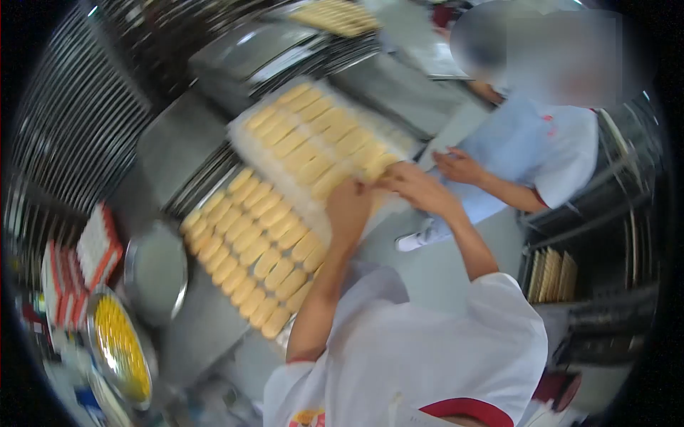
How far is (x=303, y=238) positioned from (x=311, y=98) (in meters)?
0.363

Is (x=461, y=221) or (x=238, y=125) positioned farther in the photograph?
(x=238, y=125)

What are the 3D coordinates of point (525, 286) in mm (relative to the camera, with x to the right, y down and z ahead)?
(1373, 557, 1051)

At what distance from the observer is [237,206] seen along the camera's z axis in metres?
0.581

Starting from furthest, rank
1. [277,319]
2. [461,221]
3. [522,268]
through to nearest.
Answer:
[522,268] → [277,319] → [461,221]

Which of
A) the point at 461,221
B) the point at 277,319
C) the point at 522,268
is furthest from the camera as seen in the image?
the point at 522,268

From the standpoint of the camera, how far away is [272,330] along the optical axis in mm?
469

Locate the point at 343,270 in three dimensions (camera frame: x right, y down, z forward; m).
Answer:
(0.011, 0.093, 0.324)

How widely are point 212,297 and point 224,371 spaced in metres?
1.008

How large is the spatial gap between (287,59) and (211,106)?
34.6 centimetres

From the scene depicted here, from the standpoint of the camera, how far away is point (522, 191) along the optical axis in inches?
17.17

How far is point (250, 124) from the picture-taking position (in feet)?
1.662

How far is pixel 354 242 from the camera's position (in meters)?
0.337

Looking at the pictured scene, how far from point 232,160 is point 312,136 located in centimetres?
29.0

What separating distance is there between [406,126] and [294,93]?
15.22 inches

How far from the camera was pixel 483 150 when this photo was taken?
1.907ft

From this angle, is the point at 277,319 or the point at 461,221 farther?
the point at 277,319

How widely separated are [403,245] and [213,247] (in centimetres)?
109.2

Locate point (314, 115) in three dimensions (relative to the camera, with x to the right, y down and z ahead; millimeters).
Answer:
(-52, -229, 490)

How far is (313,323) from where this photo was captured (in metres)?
0.310

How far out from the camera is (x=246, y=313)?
482 millimetres

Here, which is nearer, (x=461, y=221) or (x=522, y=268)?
(x=461, y=221)

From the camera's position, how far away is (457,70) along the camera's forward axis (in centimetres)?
68.8
